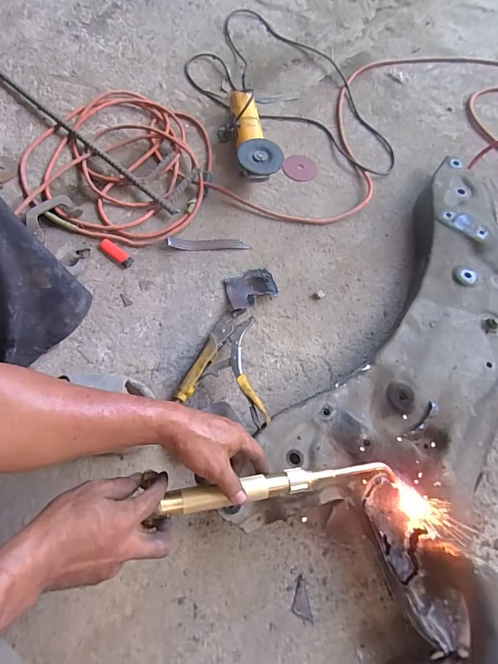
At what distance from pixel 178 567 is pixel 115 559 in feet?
0.771

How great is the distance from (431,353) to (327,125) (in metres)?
0.641

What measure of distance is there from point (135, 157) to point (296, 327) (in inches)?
21.21

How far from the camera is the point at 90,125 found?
76.3 cm

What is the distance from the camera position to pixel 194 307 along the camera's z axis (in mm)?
712

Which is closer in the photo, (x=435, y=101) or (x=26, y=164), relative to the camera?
(x=26, y=164)

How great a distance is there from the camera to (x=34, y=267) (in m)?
0.374

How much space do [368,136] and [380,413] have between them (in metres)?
0.723

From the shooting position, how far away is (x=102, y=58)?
820 mm

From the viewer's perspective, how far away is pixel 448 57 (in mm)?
1099

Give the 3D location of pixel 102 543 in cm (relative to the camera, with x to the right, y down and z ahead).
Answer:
(-14.0, 19.4, 37.1)

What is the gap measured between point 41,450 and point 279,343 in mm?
456

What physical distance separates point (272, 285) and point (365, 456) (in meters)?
0.335

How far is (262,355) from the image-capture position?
70.4 cm

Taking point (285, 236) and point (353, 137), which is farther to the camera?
point (353, 137)

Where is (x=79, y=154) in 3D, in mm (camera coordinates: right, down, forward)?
(-374, -395, 736)

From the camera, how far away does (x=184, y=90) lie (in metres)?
0.869

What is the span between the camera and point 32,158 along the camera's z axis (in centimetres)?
71.9

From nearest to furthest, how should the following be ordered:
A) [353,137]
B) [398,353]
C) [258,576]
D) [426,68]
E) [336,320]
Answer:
[258,576]
[398,353]
[336,320]
[353,137]
[426,68]

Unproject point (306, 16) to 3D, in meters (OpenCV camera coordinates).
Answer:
(0.175, -0.965, 1.035)

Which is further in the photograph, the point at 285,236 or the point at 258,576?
the point at 285,236

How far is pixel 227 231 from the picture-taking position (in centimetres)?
78.0

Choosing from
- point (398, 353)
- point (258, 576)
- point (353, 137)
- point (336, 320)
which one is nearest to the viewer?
point (258, 576)
